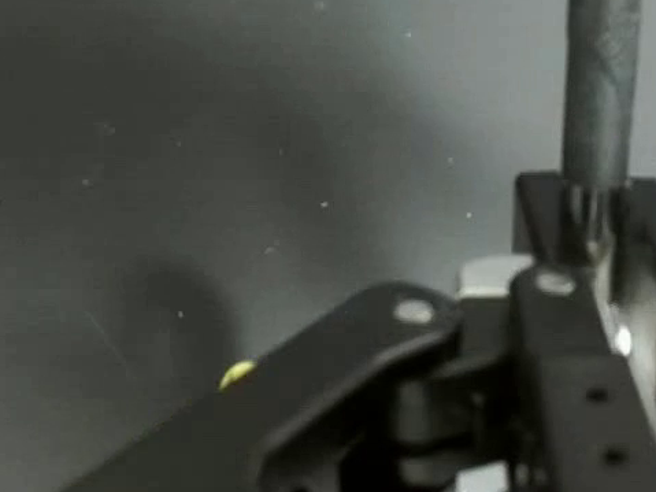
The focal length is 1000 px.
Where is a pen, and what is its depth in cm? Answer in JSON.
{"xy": [604, 70], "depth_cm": 16.1}
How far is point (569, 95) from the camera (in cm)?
16.7
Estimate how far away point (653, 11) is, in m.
0.314
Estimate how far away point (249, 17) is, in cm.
28.5
